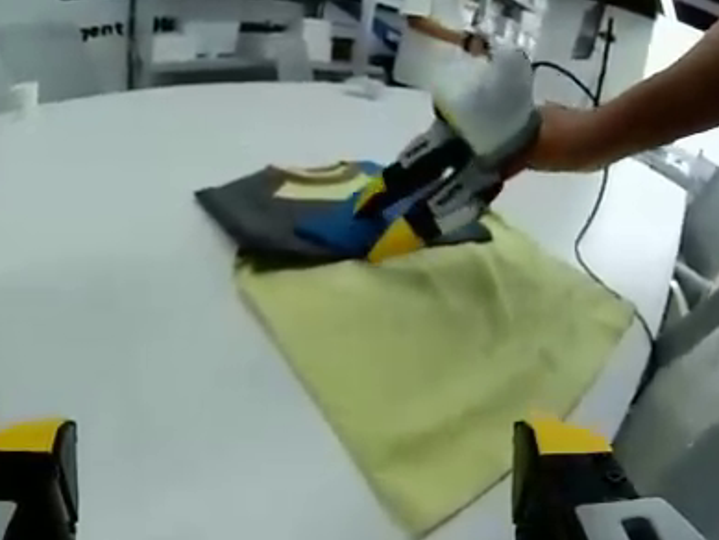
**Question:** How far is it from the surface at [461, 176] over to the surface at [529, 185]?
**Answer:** The distance is about 17.6 in.

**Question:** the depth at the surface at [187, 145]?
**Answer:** 21.2 in, roughly.

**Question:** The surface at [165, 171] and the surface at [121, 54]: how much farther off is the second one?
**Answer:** Just about 58.0 in.

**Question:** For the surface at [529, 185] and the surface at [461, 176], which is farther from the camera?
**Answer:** The more distant is the surface at [529, 185].

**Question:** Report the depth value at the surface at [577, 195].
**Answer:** It's roughly 27.9 in from the lens.

